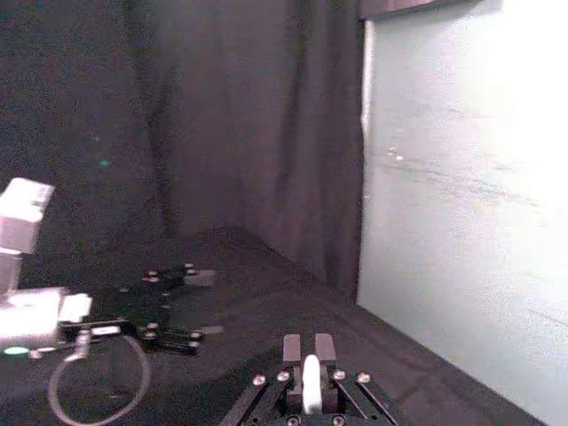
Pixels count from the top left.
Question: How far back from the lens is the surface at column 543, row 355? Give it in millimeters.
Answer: 619 mm

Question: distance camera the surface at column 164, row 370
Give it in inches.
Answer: 17.0 in

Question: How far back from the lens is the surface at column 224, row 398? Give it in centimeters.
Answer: 39.7 cm

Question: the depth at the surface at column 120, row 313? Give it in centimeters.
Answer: 34.3 cm

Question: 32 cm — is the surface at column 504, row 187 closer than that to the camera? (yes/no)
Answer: No

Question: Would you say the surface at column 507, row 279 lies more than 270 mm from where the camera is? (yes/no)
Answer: Yes

